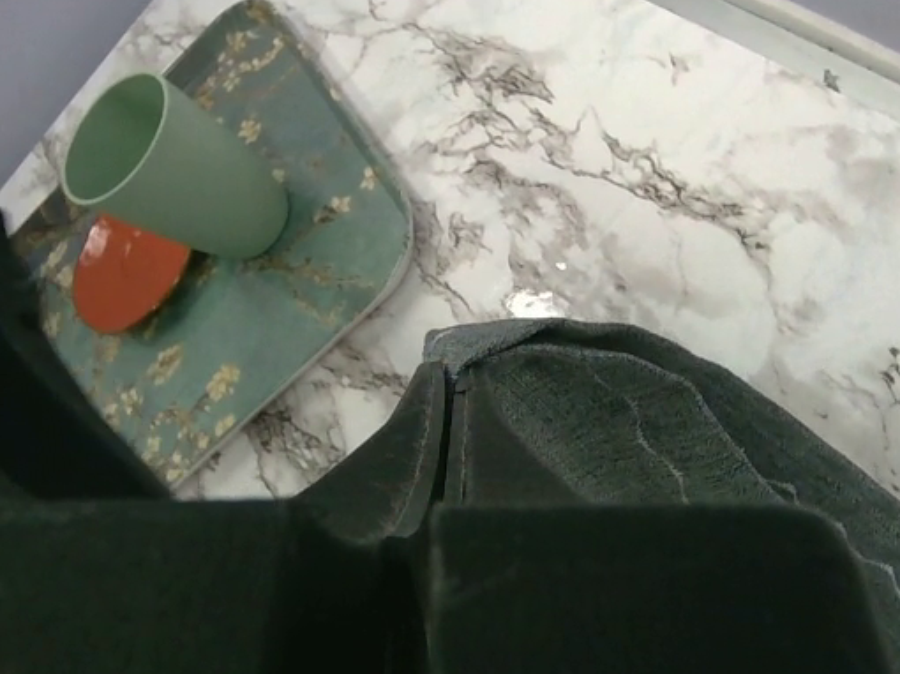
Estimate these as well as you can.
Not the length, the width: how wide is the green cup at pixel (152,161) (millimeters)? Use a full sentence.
From the image, the width of the green cup at pixel (152,161) is estimated at 68 mm.
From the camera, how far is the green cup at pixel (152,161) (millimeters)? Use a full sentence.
The picture puts the green cup at pixel (152,161) at a depth of 333 mm.
